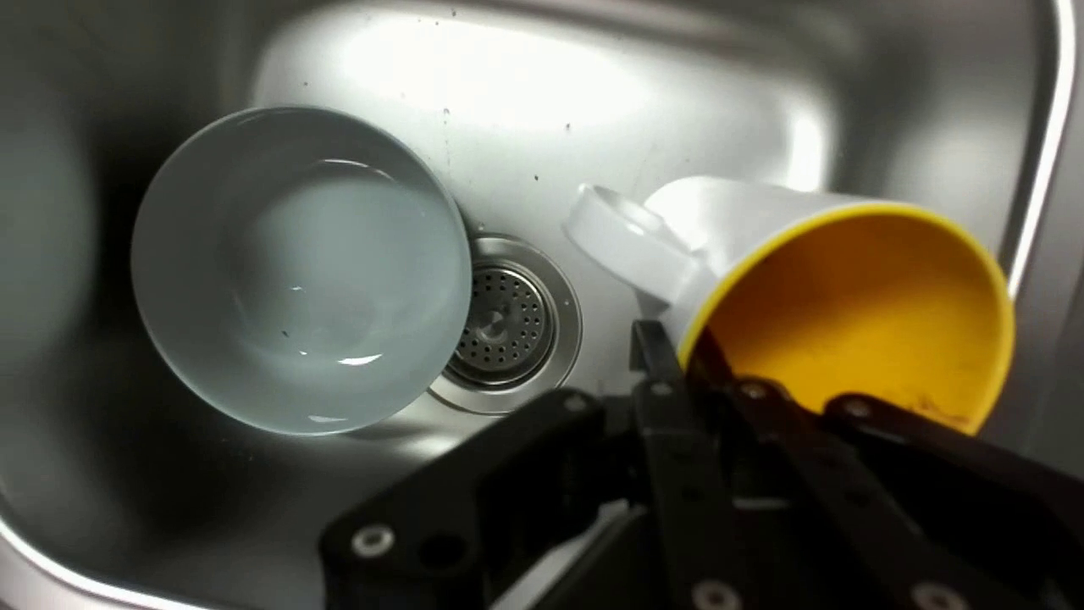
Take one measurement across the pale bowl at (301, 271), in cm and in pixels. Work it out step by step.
True span ≈ 18.0 cm
Edge pixels: (301, 108), (301, 435)
Span in the image = 435 - 108 = 327 px
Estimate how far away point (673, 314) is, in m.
0.160
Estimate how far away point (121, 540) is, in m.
0.310
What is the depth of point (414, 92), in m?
0.377
